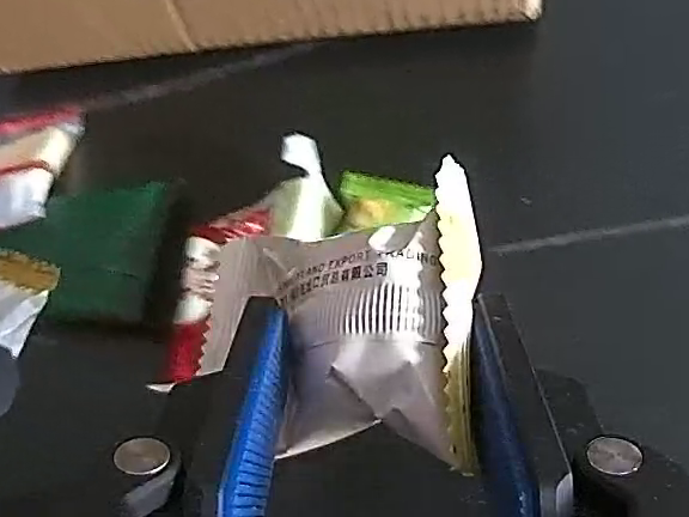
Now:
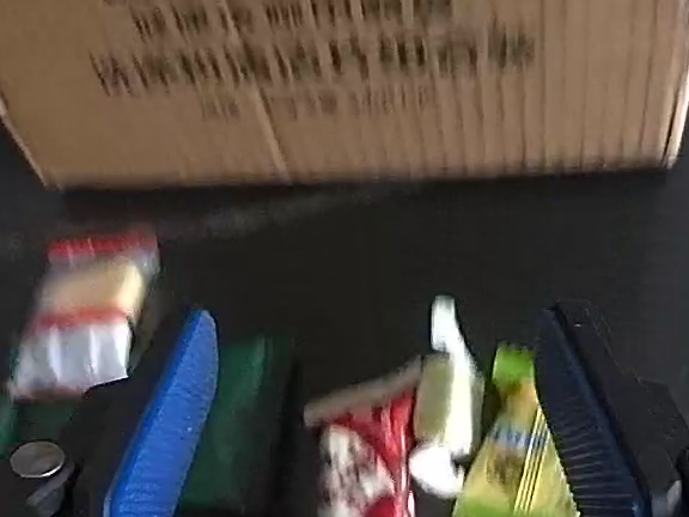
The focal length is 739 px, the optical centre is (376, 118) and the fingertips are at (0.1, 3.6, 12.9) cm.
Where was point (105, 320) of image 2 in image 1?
[29, 171]
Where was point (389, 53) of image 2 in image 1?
out of view
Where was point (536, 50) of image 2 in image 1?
out of view
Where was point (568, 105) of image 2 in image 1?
out of view
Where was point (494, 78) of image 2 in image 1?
out of view
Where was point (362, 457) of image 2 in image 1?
[217, 258]
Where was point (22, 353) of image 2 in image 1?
out of view
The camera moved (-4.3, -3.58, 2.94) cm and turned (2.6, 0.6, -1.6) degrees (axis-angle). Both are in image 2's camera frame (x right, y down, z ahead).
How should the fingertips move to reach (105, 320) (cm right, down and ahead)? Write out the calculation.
Same point in image 1: (29, 171)
Lens distortion: too large to triangulate
Estimated depth ≈ 20.9 cm
Right of the camera ≈ -8.3 cm
Down from the camera ≈ 6.2 cm
From the fingertips = (right, down, depth) − fingertips = (-8.3, 6.2, 20.9) − (0.1, 3.6, 12.9) = (-8.4, 2.6, 8.0) cm
If I closed now, would that point be between the fingertips? no
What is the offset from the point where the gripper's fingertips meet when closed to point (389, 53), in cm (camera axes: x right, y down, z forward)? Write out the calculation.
Same point in image 1: out of view, so can't triangulate
Estimated depth ≈ 20.4 cm
Right of the camera = (x − centre x) × depth ÷ focal length = (389 − 376) × 20.4 ÷ 739 = 0.4 cm
Down from the camera = (y − centre y) × depth ÷ focal length = (53 − 118) × 20.4 ÷ 739 = -1.8 cm
From the fingertips = (right, down, depth) − fingertips = (0.4, -1.8, 20.4) − (0.1, 3.6, 12.9) = (0.3, -5.4, 7.5) cm
If I closed now, would that point be between the fingertips? no
